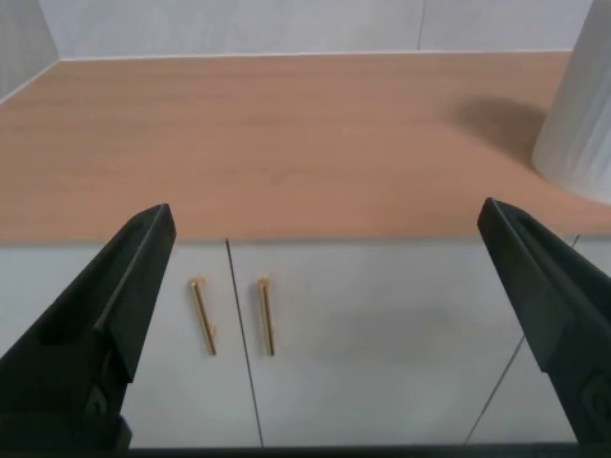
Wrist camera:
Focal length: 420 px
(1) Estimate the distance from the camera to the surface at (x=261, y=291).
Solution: 489 millimetres.
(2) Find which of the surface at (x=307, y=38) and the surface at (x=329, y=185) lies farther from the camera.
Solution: The surface at (x=307, y=38) is further.
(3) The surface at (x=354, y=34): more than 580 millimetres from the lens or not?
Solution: yep
